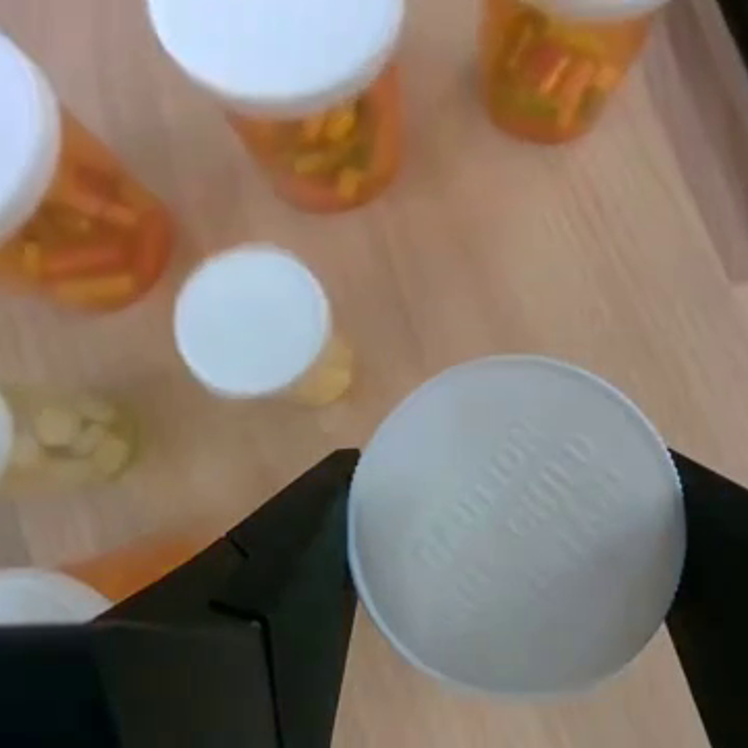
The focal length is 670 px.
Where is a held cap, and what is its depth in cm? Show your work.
Position in the image: (518, 526)
Endpoints: (517, 356), (517, 692)
Apparent size = 692 - 356 = 336 px
Actual size ≈ 4.4 cm
Distance from the camera = focal length × actual size / apparent size = 670 × 4.4 / 336 = 8.8 cm
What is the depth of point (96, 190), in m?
0.151
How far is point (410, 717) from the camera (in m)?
0.167
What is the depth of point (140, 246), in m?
0.171
